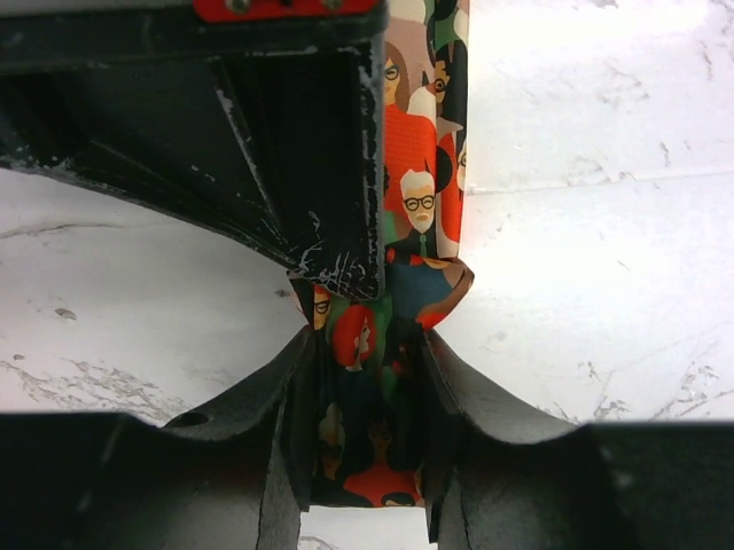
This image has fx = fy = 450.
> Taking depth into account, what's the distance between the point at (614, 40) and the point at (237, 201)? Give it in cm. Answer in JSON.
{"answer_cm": 11.3}
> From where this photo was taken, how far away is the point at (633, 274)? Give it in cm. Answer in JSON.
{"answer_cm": 14.4}
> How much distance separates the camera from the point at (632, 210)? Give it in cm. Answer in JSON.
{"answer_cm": 13.9}
